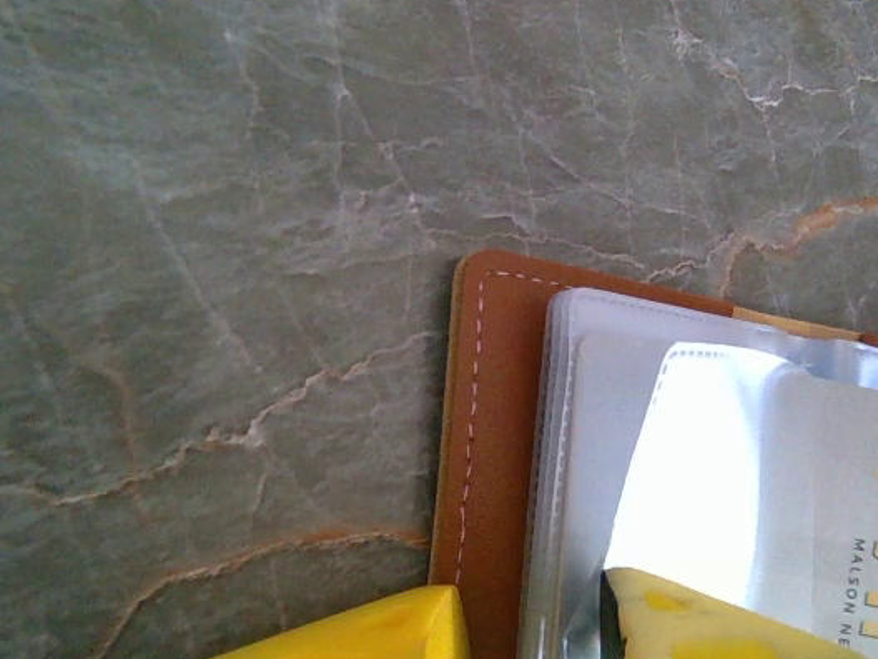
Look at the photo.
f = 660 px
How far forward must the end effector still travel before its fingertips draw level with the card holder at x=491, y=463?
About 0.4 inches.
